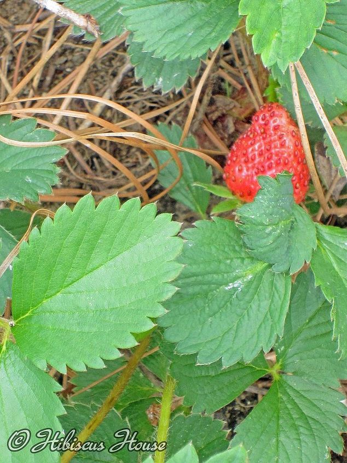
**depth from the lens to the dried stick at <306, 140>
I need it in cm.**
27.8 centimeters.

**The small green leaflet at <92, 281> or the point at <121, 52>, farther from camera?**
The point at <121, 52>.

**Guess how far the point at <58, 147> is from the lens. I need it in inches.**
10.9 inches.

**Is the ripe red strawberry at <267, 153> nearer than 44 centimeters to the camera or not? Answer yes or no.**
Yes.

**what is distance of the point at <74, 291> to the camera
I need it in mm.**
236 millimeters.

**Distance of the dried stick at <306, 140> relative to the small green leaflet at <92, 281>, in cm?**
10.3 centimeters.

